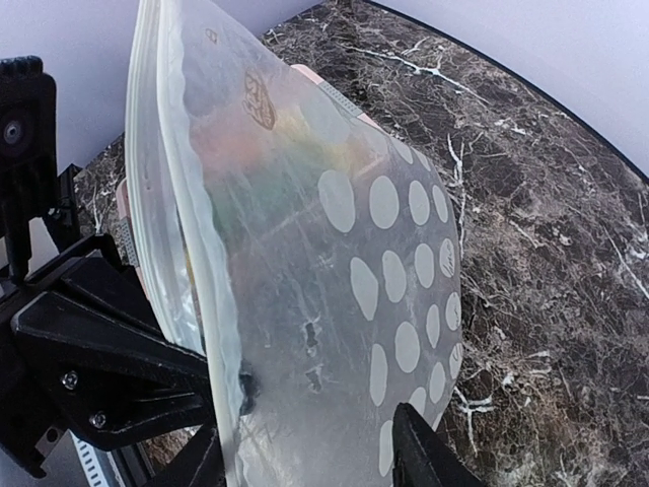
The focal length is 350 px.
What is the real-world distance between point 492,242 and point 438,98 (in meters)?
0.224

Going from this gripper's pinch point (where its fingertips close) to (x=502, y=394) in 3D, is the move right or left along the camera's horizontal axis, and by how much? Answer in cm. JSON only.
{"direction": "right", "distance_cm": 17.6}

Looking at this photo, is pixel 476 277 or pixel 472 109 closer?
pixel 476 277

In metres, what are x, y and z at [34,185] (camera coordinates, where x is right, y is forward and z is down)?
(-0.099, 0.094, -0.021)

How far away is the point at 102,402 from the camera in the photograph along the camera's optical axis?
10.1cm

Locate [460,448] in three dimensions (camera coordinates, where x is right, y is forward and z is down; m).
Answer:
(0.033, 0.065, 0.046)

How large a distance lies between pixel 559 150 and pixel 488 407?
12.62 inches

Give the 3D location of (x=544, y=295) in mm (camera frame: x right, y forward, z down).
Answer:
(233, 298, 52)

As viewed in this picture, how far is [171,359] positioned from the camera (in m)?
0.091

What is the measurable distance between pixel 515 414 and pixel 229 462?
11.69 inches

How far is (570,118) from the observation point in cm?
36.9

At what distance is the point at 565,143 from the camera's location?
35.7 centimetres

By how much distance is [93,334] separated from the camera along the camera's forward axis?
8.9 centimetres

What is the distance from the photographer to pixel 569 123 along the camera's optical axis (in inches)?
14.44

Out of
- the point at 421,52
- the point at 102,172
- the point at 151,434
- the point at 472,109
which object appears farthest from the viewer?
the point at 102,172

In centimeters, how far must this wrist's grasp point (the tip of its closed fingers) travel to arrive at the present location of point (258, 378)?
2.1

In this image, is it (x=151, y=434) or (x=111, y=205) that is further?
(x=111, y=205)

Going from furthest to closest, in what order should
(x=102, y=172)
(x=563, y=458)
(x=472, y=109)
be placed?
1. (x=102, y=172)
2. (x=472, y=109)
3. (x=563, y=458)

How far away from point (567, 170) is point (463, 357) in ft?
0.863

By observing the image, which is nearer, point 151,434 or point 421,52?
point 151,434

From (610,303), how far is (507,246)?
13.8 cm

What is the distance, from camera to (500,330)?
11.78 inches

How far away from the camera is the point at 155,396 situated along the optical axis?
0.108m

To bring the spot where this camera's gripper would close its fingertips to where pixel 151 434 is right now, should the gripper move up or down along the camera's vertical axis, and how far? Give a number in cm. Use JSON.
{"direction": "down", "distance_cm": 1.8}

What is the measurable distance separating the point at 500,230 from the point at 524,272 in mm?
53

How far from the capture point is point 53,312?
89 mm

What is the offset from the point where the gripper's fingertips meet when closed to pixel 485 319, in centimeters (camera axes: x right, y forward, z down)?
(16.6, 21.4, 2.1)
